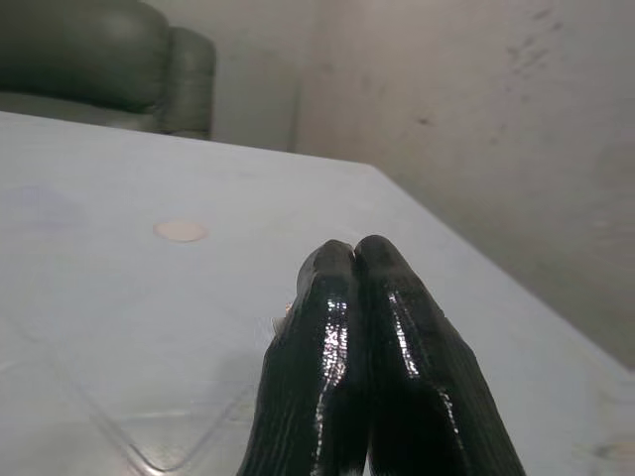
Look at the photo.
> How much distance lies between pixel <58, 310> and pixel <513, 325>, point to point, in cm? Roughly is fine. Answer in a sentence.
My estimate is 37cm.
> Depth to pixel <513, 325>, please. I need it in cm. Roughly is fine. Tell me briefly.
Maybe 37cm.
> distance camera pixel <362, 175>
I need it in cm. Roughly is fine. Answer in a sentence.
That's 81cm.
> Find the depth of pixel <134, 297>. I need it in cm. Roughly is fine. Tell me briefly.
30cm.
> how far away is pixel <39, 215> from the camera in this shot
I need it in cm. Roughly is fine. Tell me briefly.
38cm.
